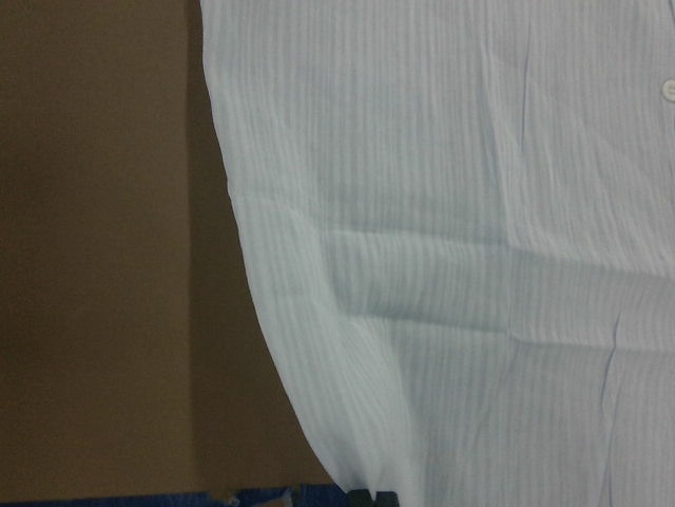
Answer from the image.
> Find the depth of the point at (90, 439).
19.3 cm
> Find the depth of the point at (136, 362).
20.1 cm
> Find the depth of the point at (440, 225).
23.6 cm
> Find the depth of the point at (482, 395).
22.5 cm
> Find the depth of the point at (15, 354).
19.3 cm
